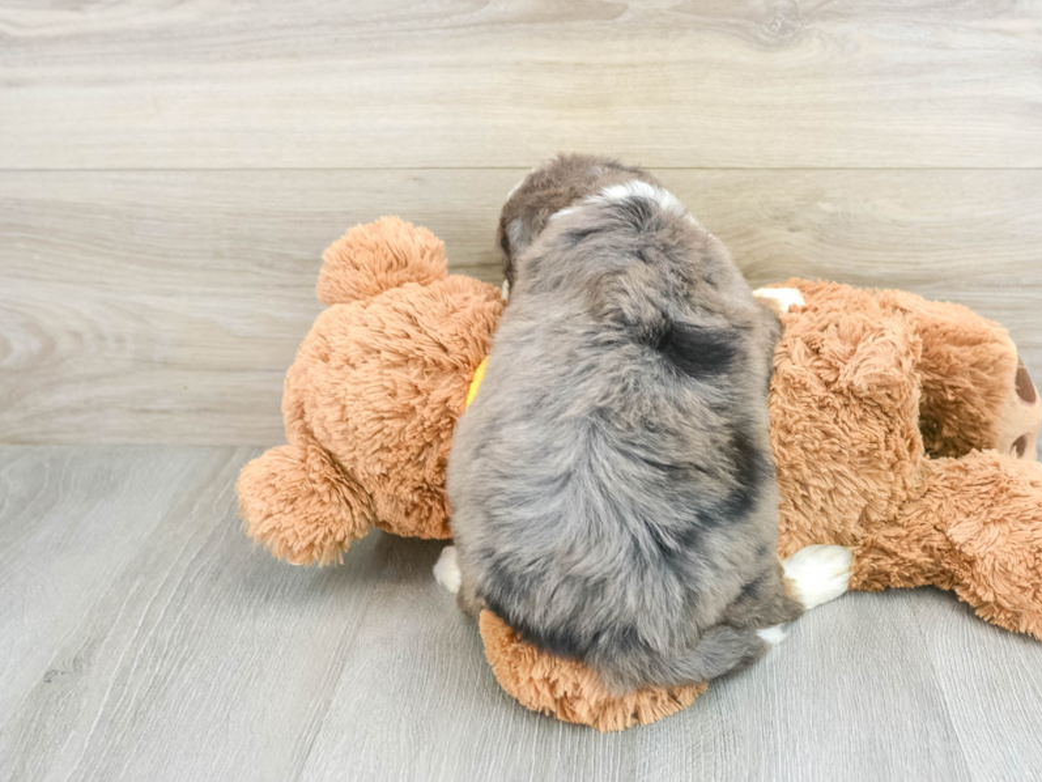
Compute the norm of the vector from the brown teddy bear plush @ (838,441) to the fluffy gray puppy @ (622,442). approx 5.7 inches
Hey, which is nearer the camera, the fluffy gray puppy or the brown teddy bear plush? Closer: the fluffy gray puppy
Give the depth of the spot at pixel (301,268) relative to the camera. About 29.6 inches.
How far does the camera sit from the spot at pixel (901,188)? The spot at pixel (901,188) sits about 28.2 inches away.
